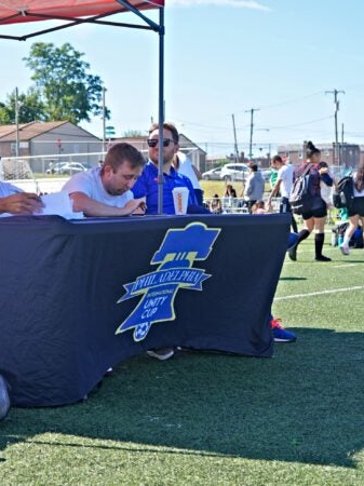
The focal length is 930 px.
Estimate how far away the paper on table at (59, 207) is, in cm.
509.8
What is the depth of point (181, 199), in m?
6.488
